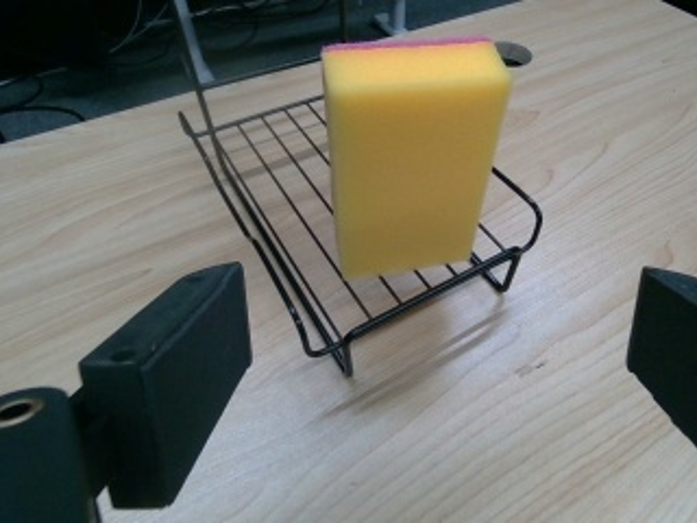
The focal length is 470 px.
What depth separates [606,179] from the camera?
1.113ft

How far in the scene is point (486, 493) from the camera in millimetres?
213

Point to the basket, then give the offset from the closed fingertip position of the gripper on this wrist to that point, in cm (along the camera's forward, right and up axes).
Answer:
(255, 234), offset (20.5, -8.0, 2.5)

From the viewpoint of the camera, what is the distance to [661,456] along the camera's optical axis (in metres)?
0.217

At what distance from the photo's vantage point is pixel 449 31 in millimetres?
487

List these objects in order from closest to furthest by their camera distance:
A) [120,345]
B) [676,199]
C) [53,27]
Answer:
[120,345], [676,199], [53,27]

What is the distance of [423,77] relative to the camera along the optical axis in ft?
0.560

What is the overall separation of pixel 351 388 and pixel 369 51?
16.2cm

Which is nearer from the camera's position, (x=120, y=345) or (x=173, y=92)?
(x=120, y=345)

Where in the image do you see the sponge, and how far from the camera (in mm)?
(414,153), 191 mm

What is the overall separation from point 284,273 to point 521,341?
0.478 ft

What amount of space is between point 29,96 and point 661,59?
1.892 m

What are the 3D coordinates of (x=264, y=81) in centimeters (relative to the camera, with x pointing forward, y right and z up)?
(42.9, -7.4, 16.0)

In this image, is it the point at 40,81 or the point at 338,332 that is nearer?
the point at 338,332

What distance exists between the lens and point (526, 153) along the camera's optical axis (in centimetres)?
36.1

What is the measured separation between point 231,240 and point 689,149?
0.364 m

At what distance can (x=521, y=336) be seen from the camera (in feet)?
0.858

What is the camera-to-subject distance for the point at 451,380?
248mm

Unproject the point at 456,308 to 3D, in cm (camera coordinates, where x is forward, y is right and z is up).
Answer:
(27.6, 6.4, -2.8)
